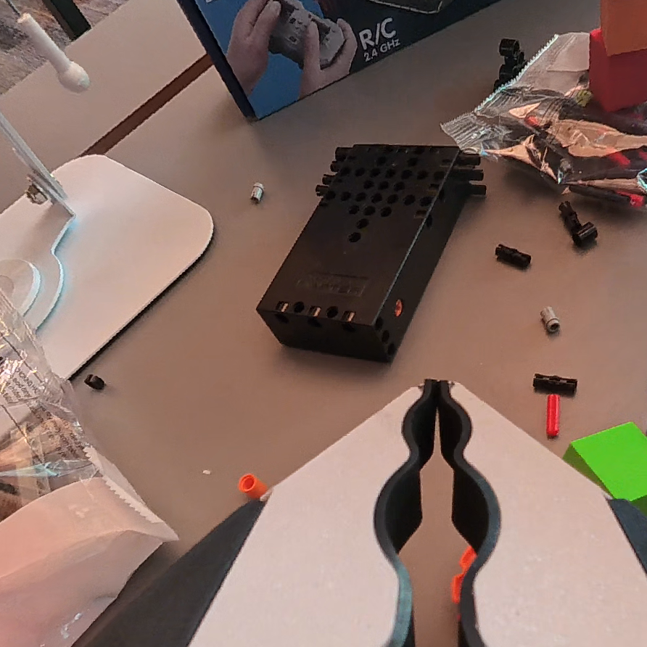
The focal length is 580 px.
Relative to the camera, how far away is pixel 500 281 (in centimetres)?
25.1

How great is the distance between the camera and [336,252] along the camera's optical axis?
26.5 centimetres

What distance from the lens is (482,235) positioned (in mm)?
273

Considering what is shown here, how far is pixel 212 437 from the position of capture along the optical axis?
0.851ft

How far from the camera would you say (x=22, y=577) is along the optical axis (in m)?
0.20

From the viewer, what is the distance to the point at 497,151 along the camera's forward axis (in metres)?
0.27

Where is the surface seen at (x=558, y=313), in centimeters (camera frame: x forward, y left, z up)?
(22.8, -9.6, 0.4)

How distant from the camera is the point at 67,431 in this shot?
24.3cm

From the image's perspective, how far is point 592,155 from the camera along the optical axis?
26.1 cm

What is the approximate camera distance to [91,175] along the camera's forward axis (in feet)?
1.42
